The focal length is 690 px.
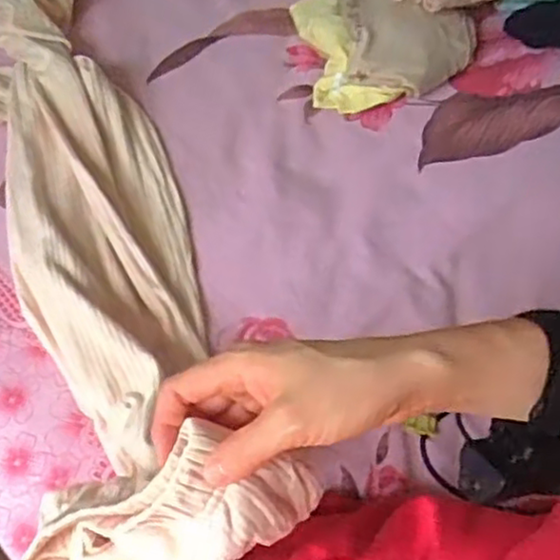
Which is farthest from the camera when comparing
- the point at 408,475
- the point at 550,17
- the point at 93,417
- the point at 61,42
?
the point at 550,17

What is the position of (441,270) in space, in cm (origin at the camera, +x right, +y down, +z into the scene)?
(15.8, -1.0, 69.8)

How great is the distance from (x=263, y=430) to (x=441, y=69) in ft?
1.997

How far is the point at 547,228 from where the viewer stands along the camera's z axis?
2.381 ft

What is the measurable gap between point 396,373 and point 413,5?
58.8 centimetres

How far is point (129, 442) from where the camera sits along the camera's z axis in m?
0.508

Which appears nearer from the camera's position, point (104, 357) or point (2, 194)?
point (104, 357)

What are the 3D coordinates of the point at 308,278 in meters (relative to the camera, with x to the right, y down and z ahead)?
(0.026, -0.002, 0.672)

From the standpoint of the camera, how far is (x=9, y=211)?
648 millimetres

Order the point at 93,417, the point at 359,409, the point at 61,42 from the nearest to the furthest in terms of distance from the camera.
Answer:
the point at 359,409
the point at 93,417
the point at 61,42

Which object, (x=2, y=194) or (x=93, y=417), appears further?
(x=2, y=194)

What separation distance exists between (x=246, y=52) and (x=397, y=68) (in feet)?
0.605

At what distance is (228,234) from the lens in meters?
0.691

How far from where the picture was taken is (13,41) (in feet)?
2.460

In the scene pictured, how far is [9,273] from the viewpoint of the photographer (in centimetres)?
62.4

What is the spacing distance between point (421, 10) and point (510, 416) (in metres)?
0.568

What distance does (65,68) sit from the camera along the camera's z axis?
2.387 ft

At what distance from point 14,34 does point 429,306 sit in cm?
54.2

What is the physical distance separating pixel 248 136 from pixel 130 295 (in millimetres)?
255

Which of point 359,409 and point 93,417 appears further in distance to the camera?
point 93,417

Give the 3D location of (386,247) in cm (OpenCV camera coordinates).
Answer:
(10.5, -3.3, 70.1)

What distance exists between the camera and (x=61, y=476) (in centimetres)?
54.9

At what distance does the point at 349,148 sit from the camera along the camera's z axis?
77.5 cm
